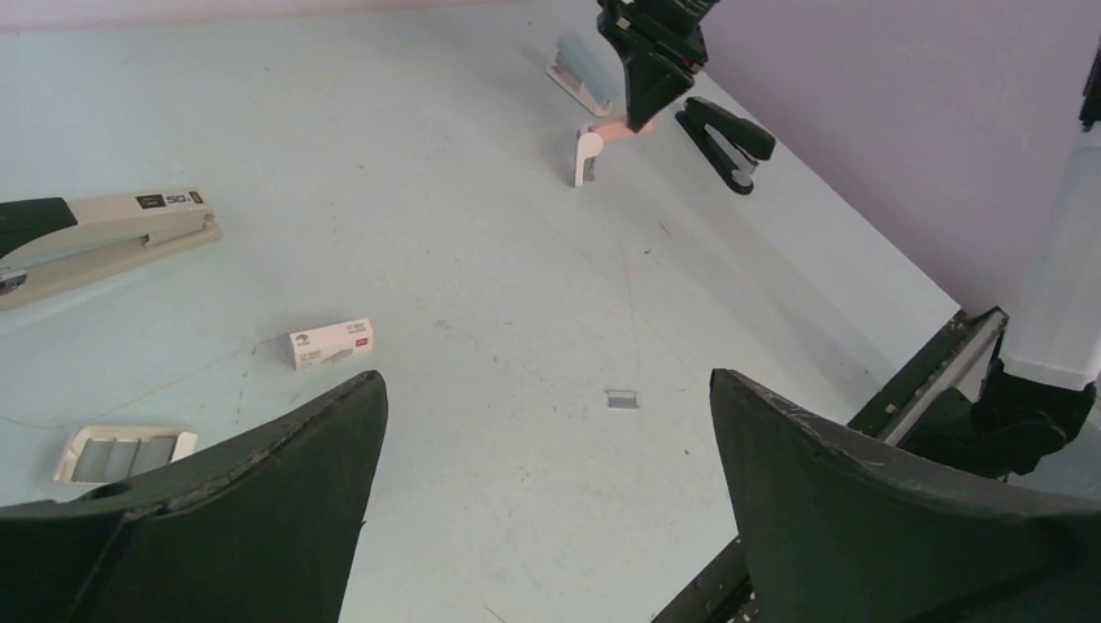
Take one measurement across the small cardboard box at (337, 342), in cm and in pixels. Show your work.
Actual size ≈ 5.3 cm
Endpoints: (293, 352), (373, 335)
Size in the image = √((373 − 293)² + (352 − 335)²) = 82 px
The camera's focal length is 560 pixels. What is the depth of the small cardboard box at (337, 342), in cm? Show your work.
Depth = focal length × actual size / size in the image = 560 × 5.3 / 82 = 36.2 cm
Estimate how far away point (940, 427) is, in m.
0.515
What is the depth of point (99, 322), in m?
0.374
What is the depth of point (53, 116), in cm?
45.5
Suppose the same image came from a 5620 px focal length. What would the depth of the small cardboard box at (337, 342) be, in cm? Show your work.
Depth = focal length × actual size / size in the image = 5620 × 5.3 / 82 = 363.2 cm
